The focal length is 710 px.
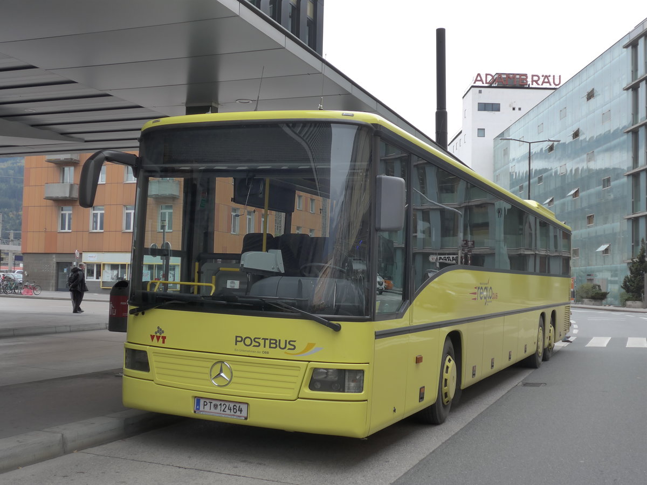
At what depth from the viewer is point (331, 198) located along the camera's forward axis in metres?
5.79

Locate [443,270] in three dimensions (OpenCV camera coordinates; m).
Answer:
(1.30, 0.30, 7.70)

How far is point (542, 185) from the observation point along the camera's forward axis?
238ft

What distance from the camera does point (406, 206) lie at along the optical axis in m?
6.71

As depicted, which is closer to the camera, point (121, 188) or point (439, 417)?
point (439, 417)

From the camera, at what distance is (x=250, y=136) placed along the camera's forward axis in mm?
6102

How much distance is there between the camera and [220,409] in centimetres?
588

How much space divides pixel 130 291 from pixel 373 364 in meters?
2.36

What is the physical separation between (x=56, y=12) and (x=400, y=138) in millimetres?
5995

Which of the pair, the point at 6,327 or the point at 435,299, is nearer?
the point at 435,299

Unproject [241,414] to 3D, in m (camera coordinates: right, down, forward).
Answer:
(-0.66, 1.40, 5.79)

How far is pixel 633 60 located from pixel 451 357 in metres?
52.3

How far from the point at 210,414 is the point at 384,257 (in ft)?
6.45

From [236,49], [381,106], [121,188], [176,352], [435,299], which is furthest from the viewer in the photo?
[121,188]

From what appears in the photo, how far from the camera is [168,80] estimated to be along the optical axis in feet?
42.8

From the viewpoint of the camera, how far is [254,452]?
6.29m

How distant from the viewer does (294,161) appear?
5.97 m

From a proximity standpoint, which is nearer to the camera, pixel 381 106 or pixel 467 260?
pixel 467 260

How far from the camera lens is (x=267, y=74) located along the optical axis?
12477mm

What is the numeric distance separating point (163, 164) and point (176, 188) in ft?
0.80

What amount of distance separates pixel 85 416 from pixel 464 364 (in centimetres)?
424

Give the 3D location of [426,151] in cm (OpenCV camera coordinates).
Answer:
(105, -93, 725)

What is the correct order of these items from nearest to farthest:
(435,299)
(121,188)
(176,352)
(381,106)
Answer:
(176,352) < (435,299) < (381,106) < (121,188)
